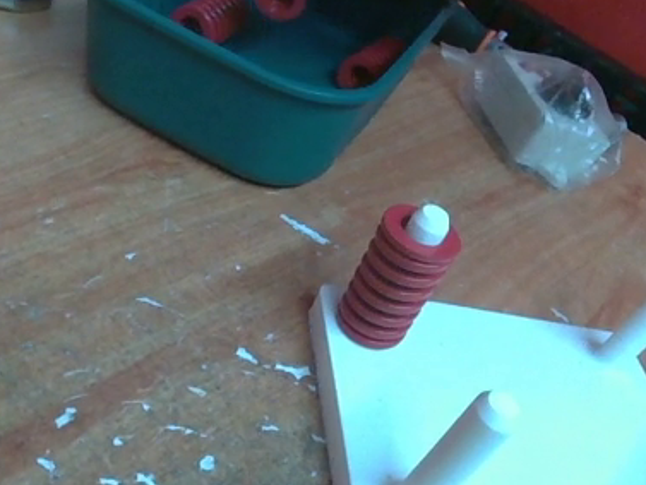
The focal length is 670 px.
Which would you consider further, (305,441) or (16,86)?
(16,86)

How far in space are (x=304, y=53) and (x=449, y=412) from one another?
29.6 centimetres

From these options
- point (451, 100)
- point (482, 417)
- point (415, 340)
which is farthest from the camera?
point (451, 100)

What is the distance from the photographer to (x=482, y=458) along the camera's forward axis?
18.5cm

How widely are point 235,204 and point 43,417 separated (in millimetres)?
148

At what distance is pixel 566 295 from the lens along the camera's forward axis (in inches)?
14.49

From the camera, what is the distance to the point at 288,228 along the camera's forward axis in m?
0.326

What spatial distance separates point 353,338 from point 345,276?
0.057m

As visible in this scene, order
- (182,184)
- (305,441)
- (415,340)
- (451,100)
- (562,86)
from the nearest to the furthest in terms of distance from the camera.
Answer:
(305,441)
(415,340)
(182,184)
(562,86)
(451,100)

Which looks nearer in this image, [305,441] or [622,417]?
[305,441]

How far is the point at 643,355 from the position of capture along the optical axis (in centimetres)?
35.2

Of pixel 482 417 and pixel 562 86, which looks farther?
pixel 562 86

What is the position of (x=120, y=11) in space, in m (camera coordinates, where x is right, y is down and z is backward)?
(-0.091, -0.104, -0.303)

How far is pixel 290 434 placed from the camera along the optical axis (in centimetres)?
23.8

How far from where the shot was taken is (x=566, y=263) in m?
0.394

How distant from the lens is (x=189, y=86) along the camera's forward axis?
0.311 meters

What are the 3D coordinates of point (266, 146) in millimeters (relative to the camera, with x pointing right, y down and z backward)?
(-27, -45, -322)

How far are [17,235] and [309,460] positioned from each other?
0.146 m

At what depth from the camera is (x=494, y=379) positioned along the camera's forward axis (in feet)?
0.902

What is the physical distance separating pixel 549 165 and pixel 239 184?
220mm

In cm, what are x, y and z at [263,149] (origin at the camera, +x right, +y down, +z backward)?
(-2.9, -4.4, -32.4)

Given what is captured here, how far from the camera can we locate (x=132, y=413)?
0.221 m

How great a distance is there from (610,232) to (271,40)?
10.12 inches
